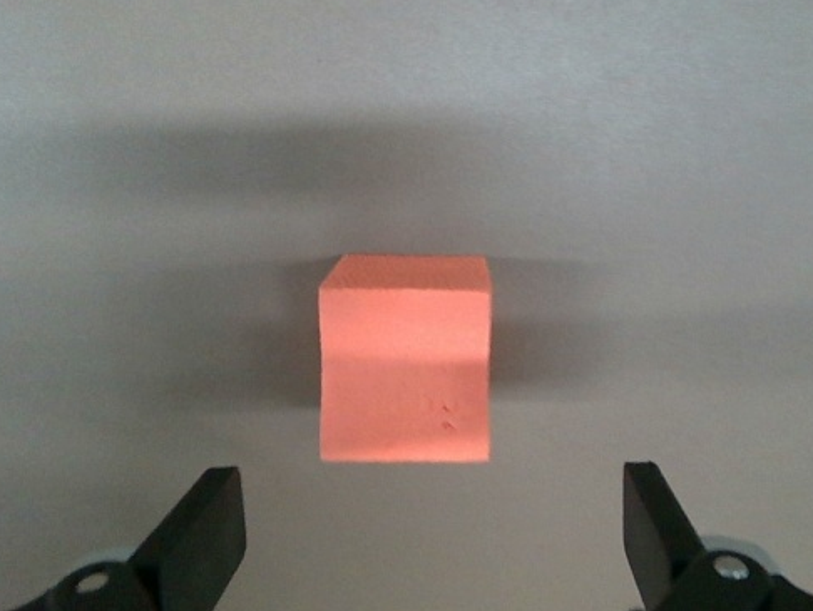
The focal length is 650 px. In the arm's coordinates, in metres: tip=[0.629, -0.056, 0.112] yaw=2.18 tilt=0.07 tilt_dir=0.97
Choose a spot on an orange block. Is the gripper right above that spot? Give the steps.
Orange block: at (405, 360)
Where the gripper would land: (440, 387)
Gap right in the picture ~ -0.012 m
Gap up in the picture ~ 0.009 m
Picture right, in the arm's axes = (cos(yaw), sin(yaw)) = (cos(2.18), sin(2.18)) = (-0.572, 0.820)
Picture up, in the arm's axes = (-sin(yaw), cos(yaw)) = (-0.820, -0.572)
Move = gap right * picture right + gap up * picture up = -0.012 * (-0.572, 0.820) + 0.009 * (-0.820, -0.572) = (-0.001, -0.015) m
Target = tip + move = (0.629, -0.056) + (-0.001, -0.015) = (0.628, -0.071) m
Length of the move = sqrt((-0.001)**2 + (-0.015)**2) = 0.015 m
Lined up (within 0.02 m)? 0.015 < 0.02, so yes
